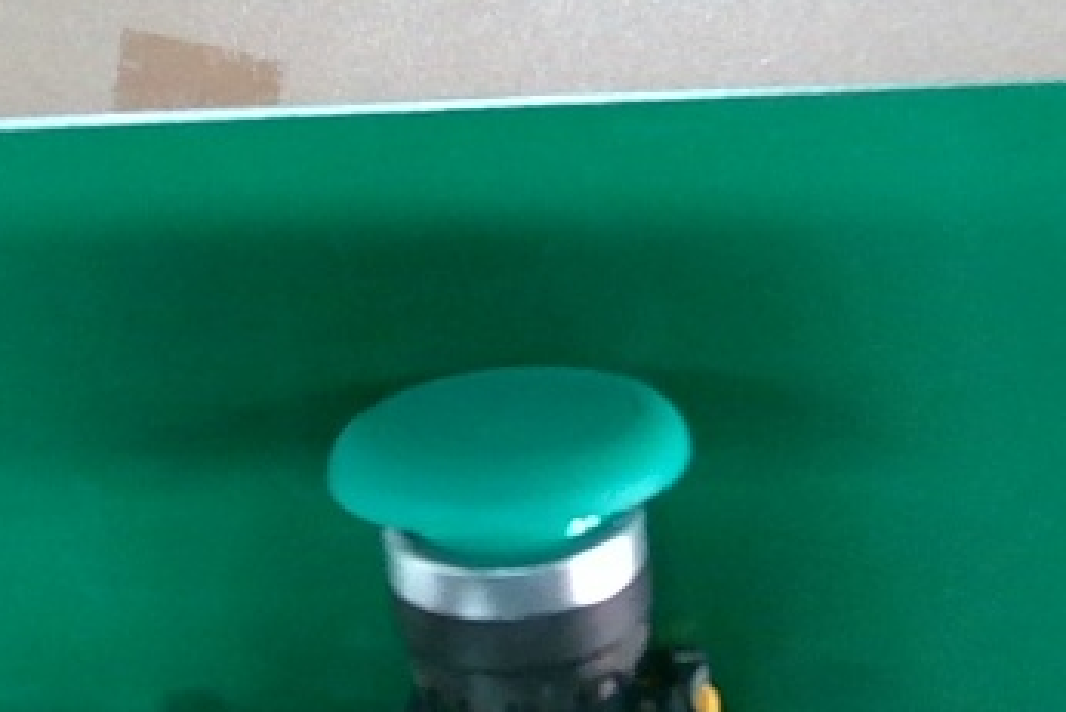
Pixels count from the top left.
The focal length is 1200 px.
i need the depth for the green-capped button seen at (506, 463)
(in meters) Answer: Around 0.122 meters
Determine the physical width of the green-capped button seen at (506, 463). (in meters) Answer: Around 0.037 meters
